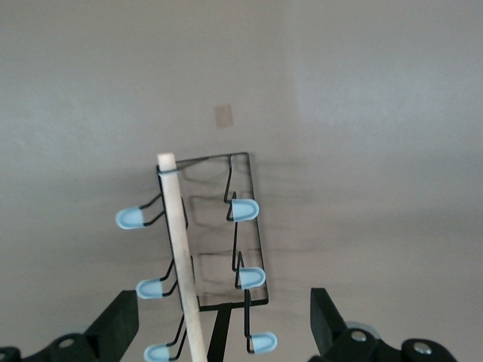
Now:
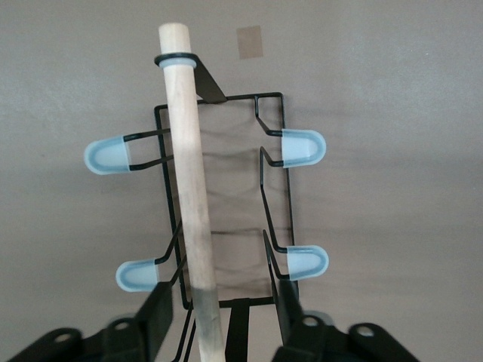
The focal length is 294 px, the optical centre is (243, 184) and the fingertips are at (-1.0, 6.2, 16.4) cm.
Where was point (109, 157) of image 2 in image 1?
[131, 219]
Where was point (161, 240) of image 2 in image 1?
[164, 260]
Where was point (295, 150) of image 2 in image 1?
[240, 211]
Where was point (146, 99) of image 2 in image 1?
[151, 159]
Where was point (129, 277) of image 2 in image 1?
[144, 289]
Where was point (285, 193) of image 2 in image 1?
[254, 223]
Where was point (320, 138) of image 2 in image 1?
[255, 204]
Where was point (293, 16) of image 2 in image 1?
[253, 97]
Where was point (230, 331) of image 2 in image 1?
[215, 328]
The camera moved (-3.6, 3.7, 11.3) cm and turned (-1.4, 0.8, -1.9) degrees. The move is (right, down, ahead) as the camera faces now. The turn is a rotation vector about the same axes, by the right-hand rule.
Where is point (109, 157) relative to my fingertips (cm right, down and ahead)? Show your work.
In image 1: (131, 219)
Lens distortion: small
With the camera's turn undone = (131, 219) rotated by (1.4, -0.8, 1.9) degrees = (126, 208)
Parallax in y = 208 - 157 = 51 px
Pixels from centre = 208 - 184 = 24 px
Depth = (focal length * move down - pixels from centre * move ahead) / parallax = (294 * 3.7 - 24 * 11.3) / 51 = (1087.8 - 271.2) / 51 = 816.6 / 51 = 16.0 cm
Right of the camera ~ -7.5 cm
Down from the camera ~ -1.5 cm
From the fingertips = (right, down, depth) - fingertips = (-7.5, -1.5, 16.0) - (-1.0, 6.2, 16.4) = (-6.5, -7.7, -0.4) cm
If I closed now, would that point be between the fingertips? no
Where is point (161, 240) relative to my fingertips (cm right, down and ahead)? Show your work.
In image 1: (164, 260)
Lens distortion: small, but the shift is too small to rely on once the turn is undone
Estimated depth ~ 33.1 cm
Right of the camera = (x - centre x) * depth / focal length = (161 - 243) * 33.1 / 294 = -9.2 cm
Down from the camera = (y - centre y) * depth / focal length = (240 - 184) * 33.1 / 294 = 6.3 cm
From the fingertips = (right, down, depth) - fingertips = (-9.2, 6.3, 33.1) - (-1.0, 6.2, 16.4) = (-8.2, 0.1, 16.7) cm
If I closed now, would that point be between the fingertips? no
